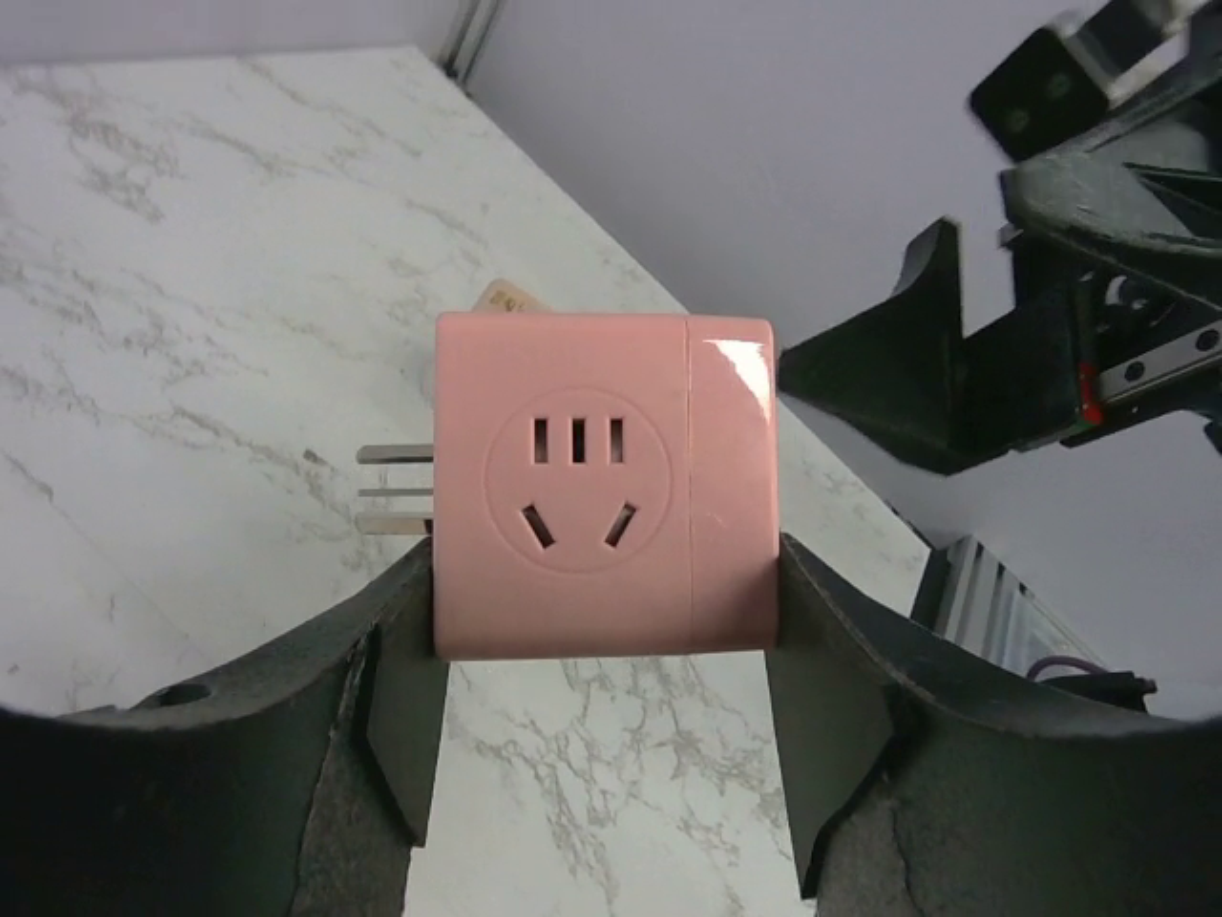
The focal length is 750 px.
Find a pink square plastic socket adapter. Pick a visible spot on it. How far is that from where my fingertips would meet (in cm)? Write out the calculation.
Where the fingertips would meet: pixel (613, 554), depth ≈ 14.9 cm
Pink square plastic socket adapter: pixel (604, 478), depth ≈ 12.4 cm
Ahead = object depth - fingertip depth = 12.4 - 14.9 = -2.5 cm
Right of the fingertips ≈ -0.1 cm
Down from the fingertips ≈ -1.6 cm
Straight-line distance = √(ahead² + right² + down²) = √((-2.5)² + (-0.1)² + (-1.6)²) = 3.0 cm
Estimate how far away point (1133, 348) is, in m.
0.226
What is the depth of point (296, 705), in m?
0.073
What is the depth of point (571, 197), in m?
0.801
